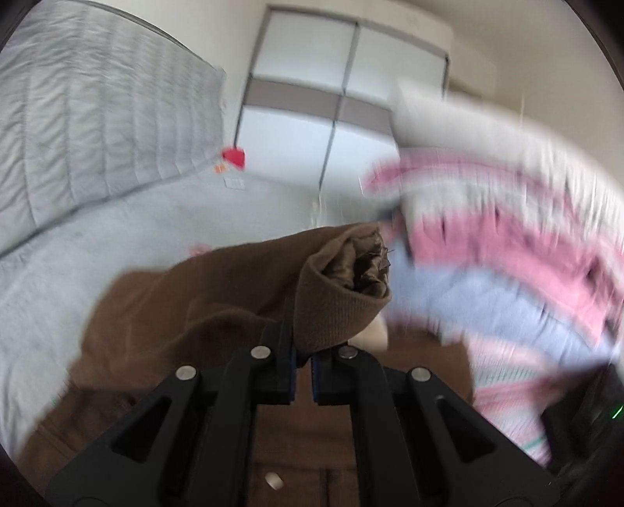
<question>depth of the point at 267,65</question>
<answer>163.2 centimetres</answer>
<question>How far does the white wardrobe at pixel 332,97 lie from the point of view of this shot?</question>
<answer>171.4 centimetres</answer>
<question>Compare the depth of the point at 345,124 and the point at 439,162; which is closer to the camera?</question>
<answer>the point at 439,162</answer>
<question>What's the range from the camera to the point at 183,399?</question>
<answer>5.2 centimetres</answer>
<question>As seen in the photo, which lies farther from the camera: the point at 395,252 or the point at 280,380?</question>
<answer>the point at 395,252</answer>
<question>In this picture, how far from the camera is the point at 431,107?</question>
<answer>34.8 centimetres</answer>
